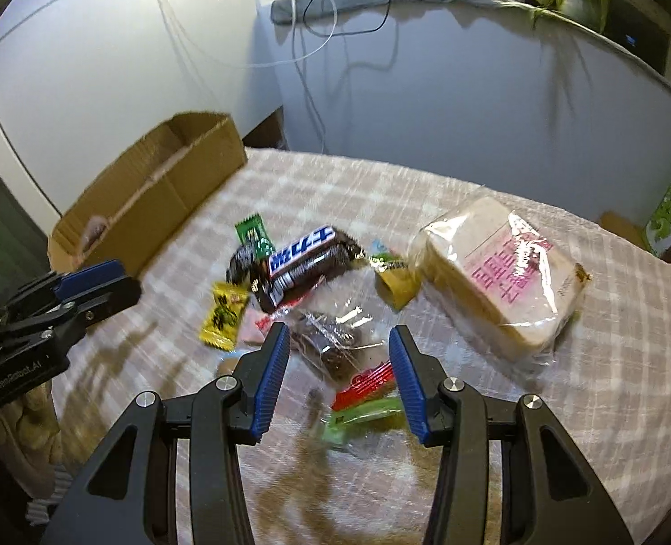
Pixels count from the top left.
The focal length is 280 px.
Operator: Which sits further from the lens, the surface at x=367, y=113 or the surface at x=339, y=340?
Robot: the surface at x=367, y=113
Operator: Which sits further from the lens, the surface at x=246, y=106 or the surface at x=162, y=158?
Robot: the surface at x=246, y=106
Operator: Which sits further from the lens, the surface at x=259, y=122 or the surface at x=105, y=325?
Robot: the surface at x=259, y=122
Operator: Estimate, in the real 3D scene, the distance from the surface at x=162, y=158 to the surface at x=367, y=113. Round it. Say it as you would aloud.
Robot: fifty-one centimetres
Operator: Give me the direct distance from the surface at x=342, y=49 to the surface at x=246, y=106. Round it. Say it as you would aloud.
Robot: twenty-eight centimetres
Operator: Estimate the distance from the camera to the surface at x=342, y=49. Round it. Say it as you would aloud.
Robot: forty-nine centimetres
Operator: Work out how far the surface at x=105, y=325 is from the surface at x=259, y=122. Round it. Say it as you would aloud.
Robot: sixty-three centimetres
